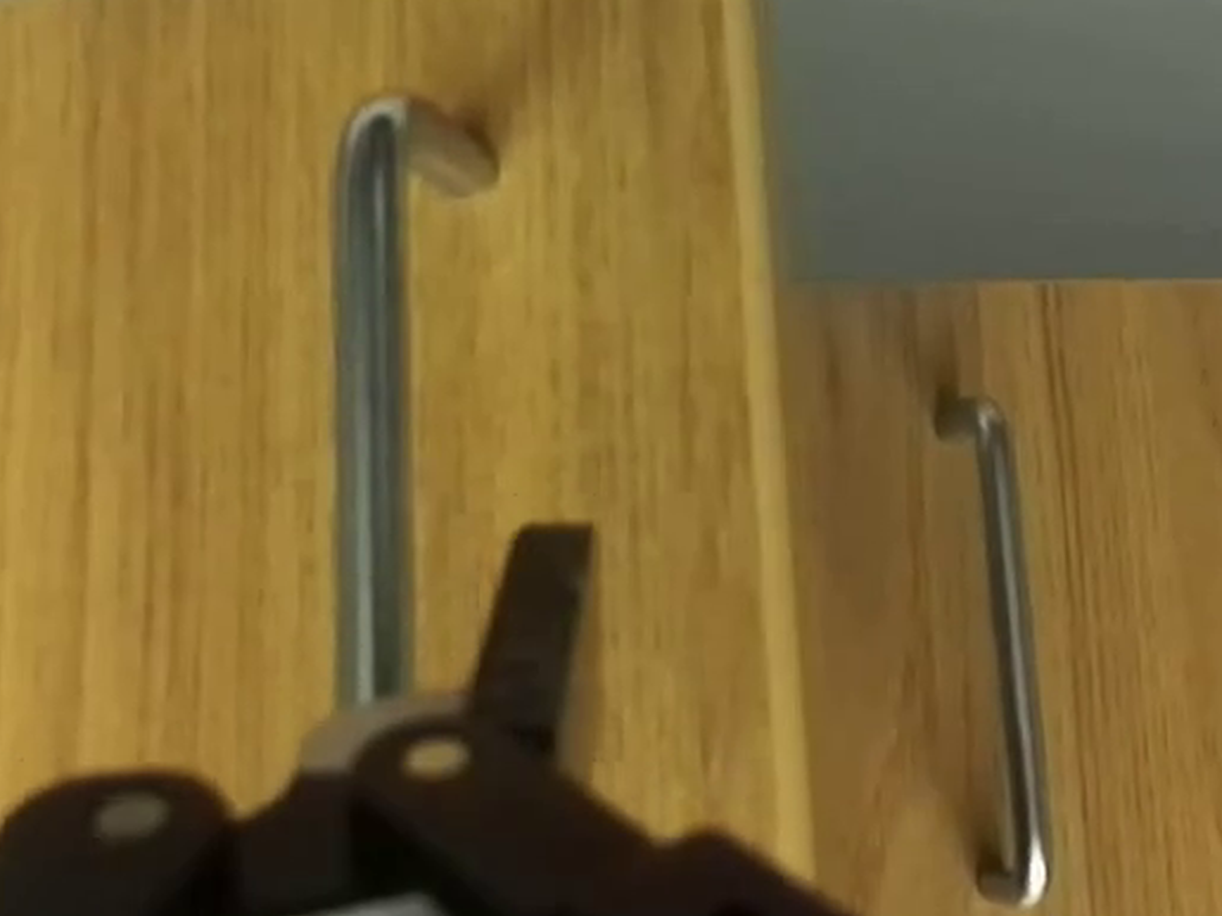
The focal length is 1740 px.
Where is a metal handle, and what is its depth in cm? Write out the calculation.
Position in the image: (976, 425)
Endpoints: (972, 397), (1021, 905)
Size in pixels = sqrt((1021 - 972)^2 + (905 - 397)^2) = 510 px
Physical size ≈ 10.6 cm
Distance = focal length * physical size / size in pixels = 1740 * 10.6 / 510 = 36.2 cm
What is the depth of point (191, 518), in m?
0.227
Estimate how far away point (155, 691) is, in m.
0.223
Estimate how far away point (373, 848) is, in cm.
11.1
